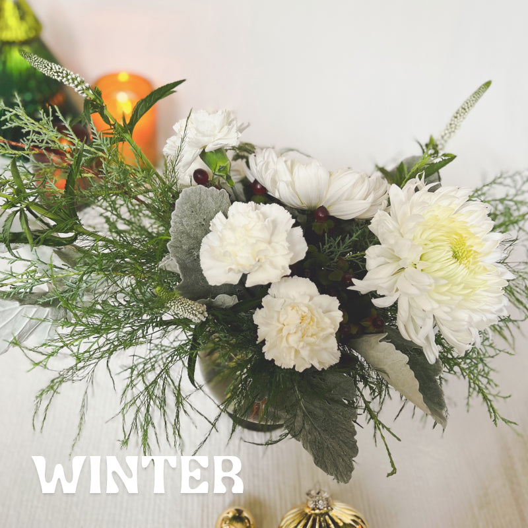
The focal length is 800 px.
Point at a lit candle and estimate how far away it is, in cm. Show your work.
Location: (124, 105)
Opposite edges: (113, 73), (152, 163)
Size in the image = √((152 − 113)² + (163 − 73)²) = 98 px
True size ≈ 11.3 cm
Depth = focal length × true size / size in the image = 800 × 11.3 / 98 = 92.2 cm
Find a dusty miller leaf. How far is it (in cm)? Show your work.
Location: (191, 238)
Opposite edges: (193, 299), (197, 185)
Size in the image = √((197 − 193)² + (299 − 185)²) = 114 px
True size ≈ 7.1 cm
Depth = focal length × true size / size in the image = 800 × 7.1 / 114 = 49.8 cm
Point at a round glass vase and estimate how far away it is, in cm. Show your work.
Location: (222, 386)
Opposite edges: (199, 352), (263, 431)
Size in the image = √((263 − 199)² + (431 − 352)²) = 102 px
True size ≈ 7.6 cm
Depth = focal length × true size / size in the image = 800 × 7.6 / 102 = 59.6 cm
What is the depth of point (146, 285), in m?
0.522
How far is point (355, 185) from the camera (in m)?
0.508
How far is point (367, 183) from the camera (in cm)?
51.0
